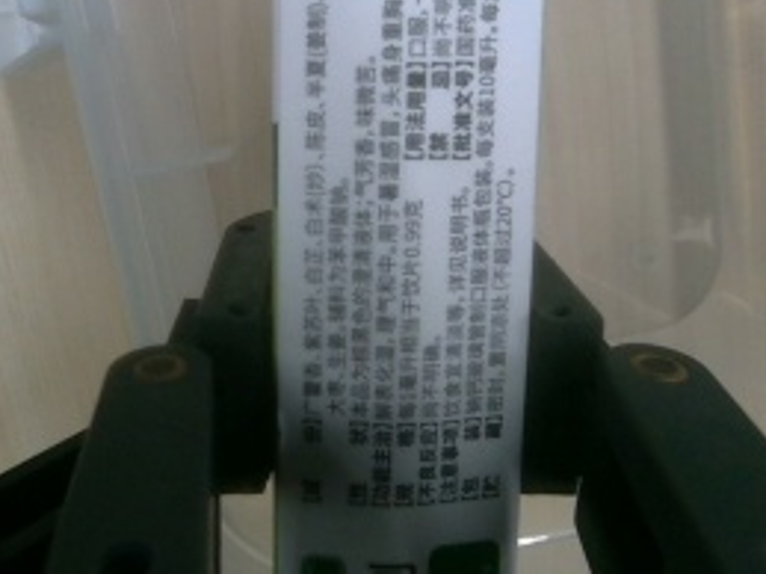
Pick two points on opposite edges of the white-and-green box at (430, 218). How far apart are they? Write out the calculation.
Physical size ≈ 2.8 cm
Opposite edges: (276, 217), (534, 220)
Size in the image = √((534 − 276)² + (220 − 217)²) = 258 px
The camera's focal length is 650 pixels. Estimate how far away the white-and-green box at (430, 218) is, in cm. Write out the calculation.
Distance = focal length × physical size ÷ size in the image = 650 × 2.8 ÷ 258 = 7.1 cm
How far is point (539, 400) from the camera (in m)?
0.08
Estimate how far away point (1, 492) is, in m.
0.06
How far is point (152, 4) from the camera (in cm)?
20.6
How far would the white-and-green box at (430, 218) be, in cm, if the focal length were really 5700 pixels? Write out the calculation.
Distance = focal length × physical size ÷ size in the image = 5700 × 2.8 ÷ 258 = 61.9 cm
